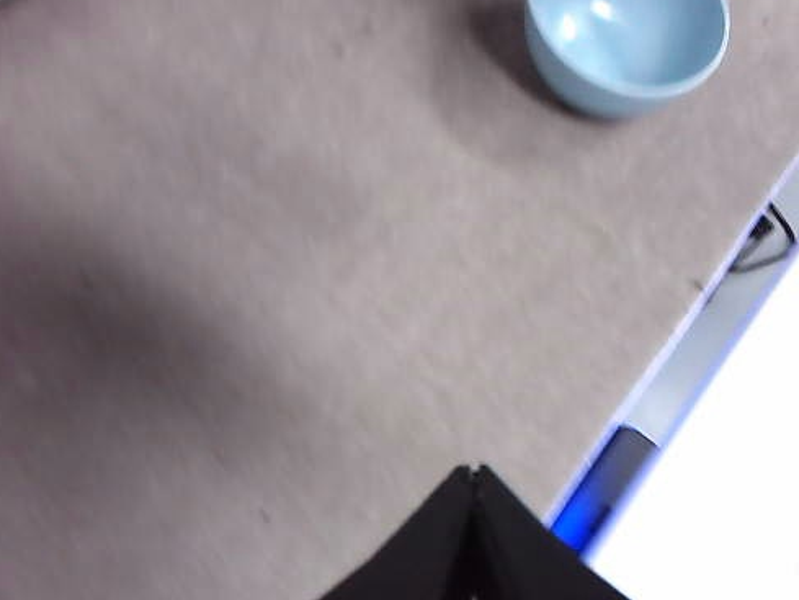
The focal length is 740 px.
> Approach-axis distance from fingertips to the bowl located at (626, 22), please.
41 centimeters ahead.
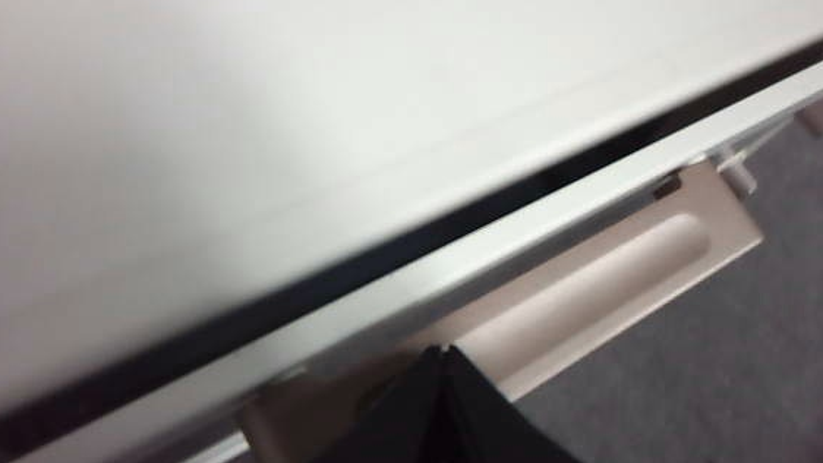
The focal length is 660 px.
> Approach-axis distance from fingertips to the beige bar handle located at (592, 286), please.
3 centimeters ahead.
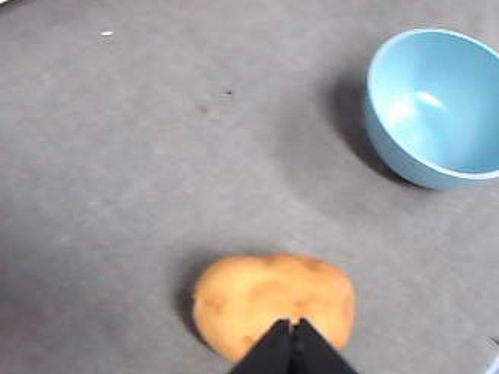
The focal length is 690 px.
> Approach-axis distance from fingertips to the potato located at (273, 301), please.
23 centimeters ahead.
